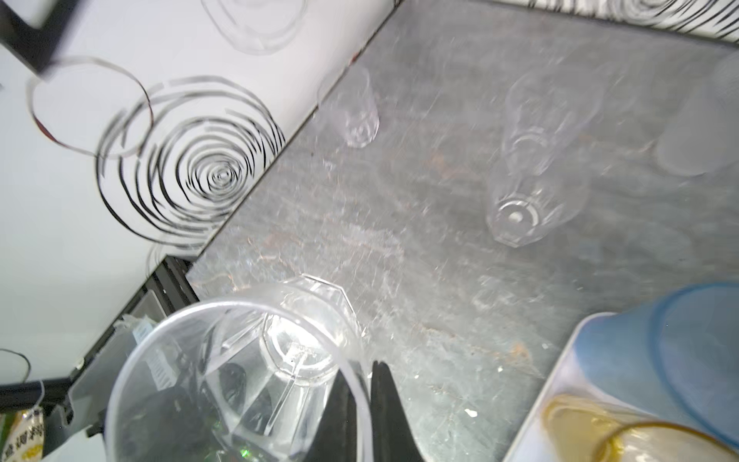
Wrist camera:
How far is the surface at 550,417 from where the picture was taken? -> The camera is 25.5 centimetres from the surface at 550,417.
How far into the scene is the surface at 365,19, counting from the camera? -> Depth: 56.9 centimetres.
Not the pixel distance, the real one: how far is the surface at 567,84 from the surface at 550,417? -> It's about 39.5 centimetres.
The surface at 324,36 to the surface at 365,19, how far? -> roughly 11.6 centimetres
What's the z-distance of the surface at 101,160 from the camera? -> It's 37.3 centimetres away.
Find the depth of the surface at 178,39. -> 36.9 centimetres, roughly.
